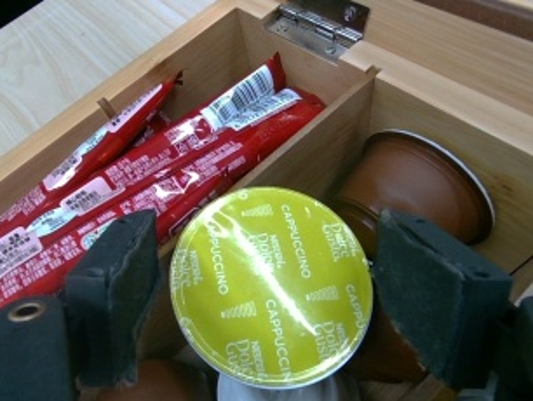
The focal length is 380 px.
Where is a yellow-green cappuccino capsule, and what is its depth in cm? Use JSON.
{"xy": [269, 283], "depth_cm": 9.6}
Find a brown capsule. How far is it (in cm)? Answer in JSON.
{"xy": [413, 178], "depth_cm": 12.1}
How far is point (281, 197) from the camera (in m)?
0.095
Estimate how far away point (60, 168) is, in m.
0.134
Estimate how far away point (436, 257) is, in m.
0.068
